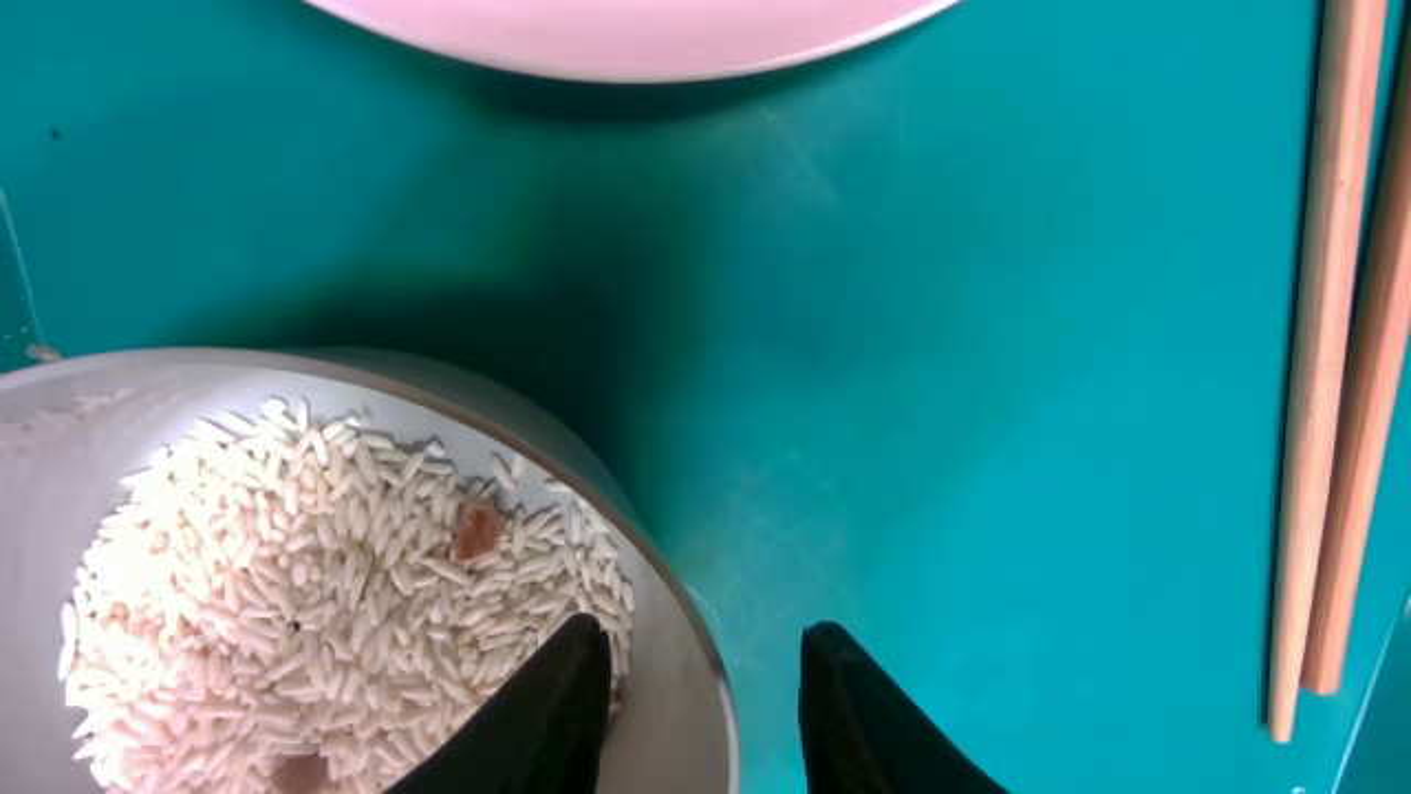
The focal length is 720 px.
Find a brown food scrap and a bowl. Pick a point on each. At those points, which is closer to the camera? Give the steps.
Brown food scrap: at (481, 519), depth ≈ 12.3 cm
Bowl: at (95, 409), depth ≈ 10.1 cm
Depths: 10.1 < 12.3
Closer to the camera: bowl
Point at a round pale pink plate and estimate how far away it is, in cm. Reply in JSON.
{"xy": [576, 40], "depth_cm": 10.0}
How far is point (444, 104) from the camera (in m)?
0.11
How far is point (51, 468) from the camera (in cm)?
10.1
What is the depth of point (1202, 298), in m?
0.14
